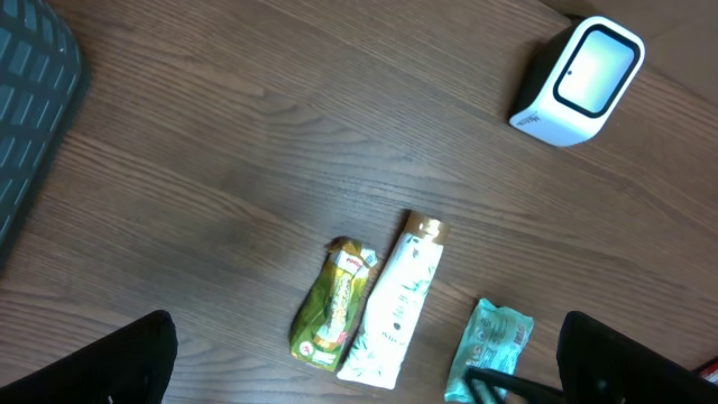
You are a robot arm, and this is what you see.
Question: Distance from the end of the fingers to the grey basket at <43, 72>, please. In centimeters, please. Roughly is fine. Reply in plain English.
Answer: Straight-line range from the fingertips to the grey basket at <43, 72>: 36 cm.

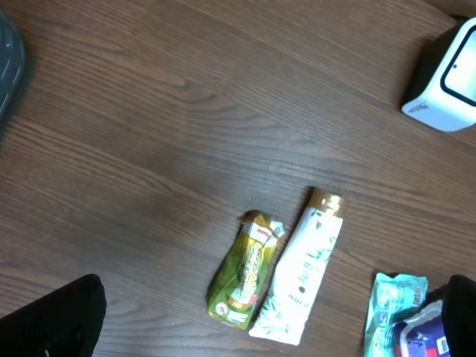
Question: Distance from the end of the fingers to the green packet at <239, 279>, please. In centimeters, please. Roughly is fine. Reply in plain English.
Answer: Straight-line range from the fingertips to the green packet at <239, 279>: 30 cm.

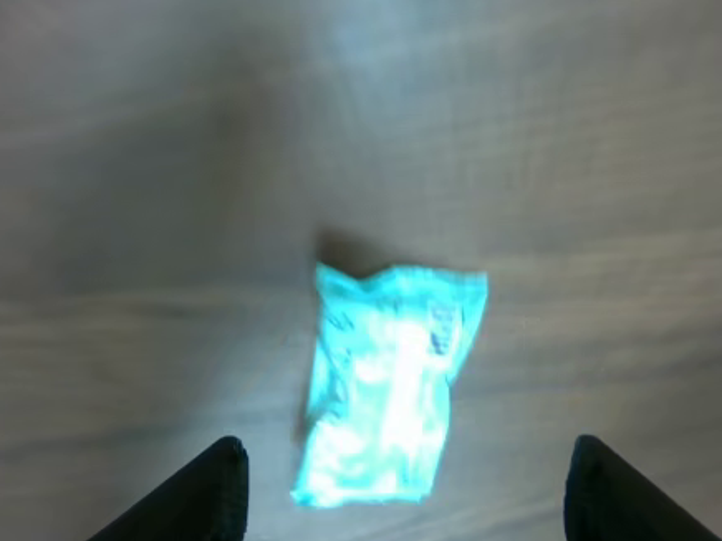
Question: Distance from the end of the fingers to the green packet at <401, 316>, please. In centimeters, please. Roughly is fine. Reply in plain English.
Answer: Straight-line range from the fingertips to the green packet at <401, 316>: 15 cm.

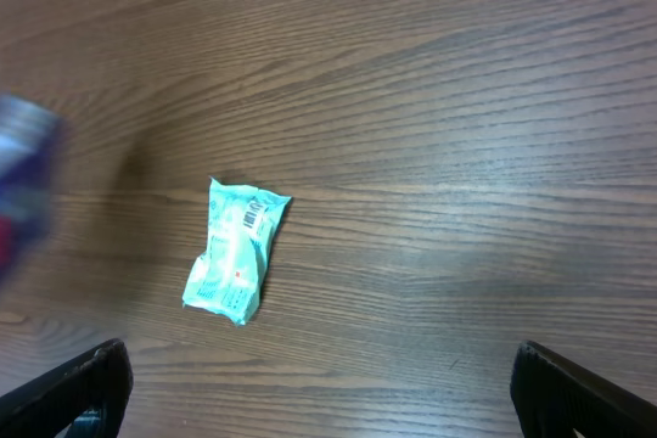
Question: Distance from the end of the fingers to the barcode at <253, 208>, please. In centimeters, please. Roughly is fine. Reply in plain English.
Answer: Straight-line range from the fingertips to the barcode at <253, 208>: 27 cm.

